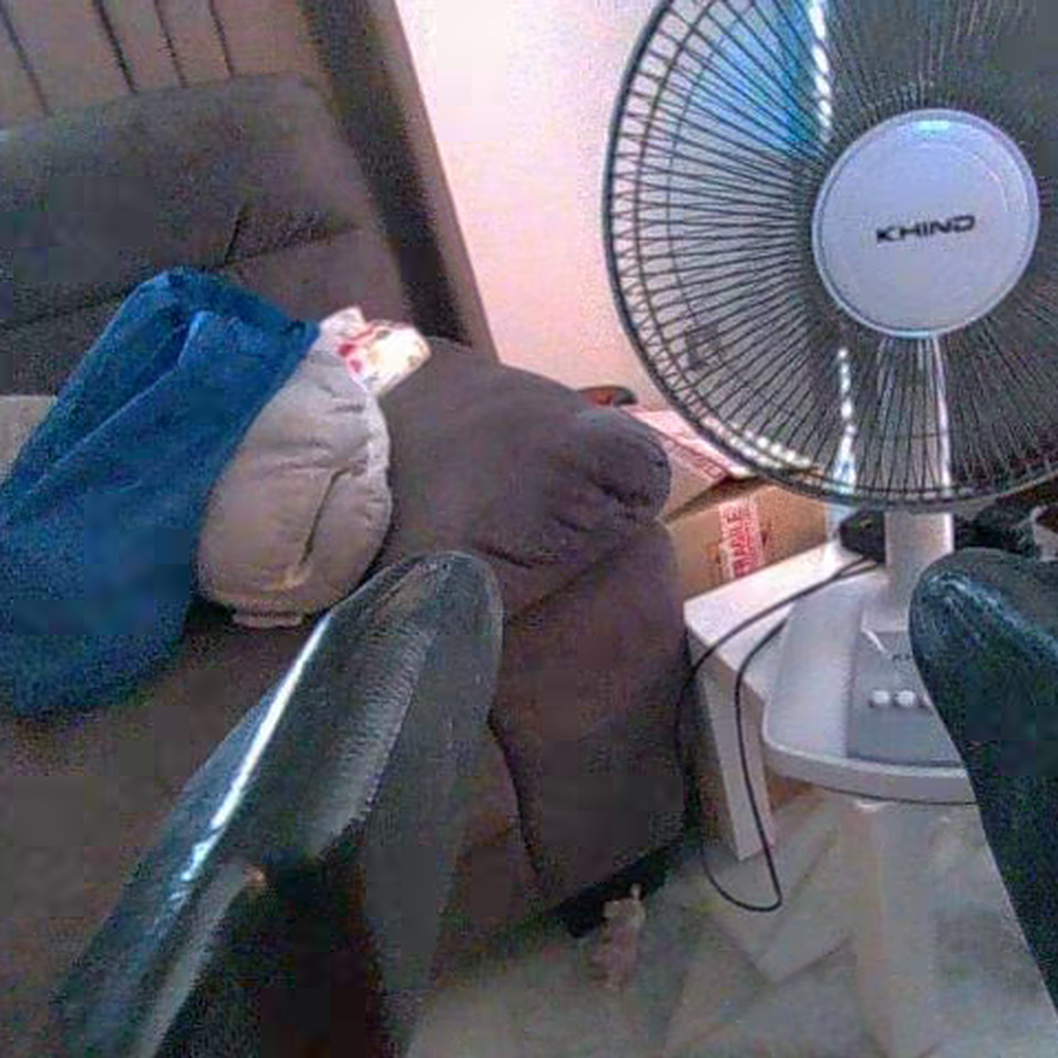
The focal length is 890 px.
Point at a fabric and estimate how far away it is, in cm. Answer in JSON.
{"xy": [87, 538], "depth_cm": 69.3}
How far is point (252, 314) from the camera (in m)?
0.83
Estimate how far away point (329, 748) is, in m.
0.06
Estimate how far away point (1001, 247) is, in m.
0.42
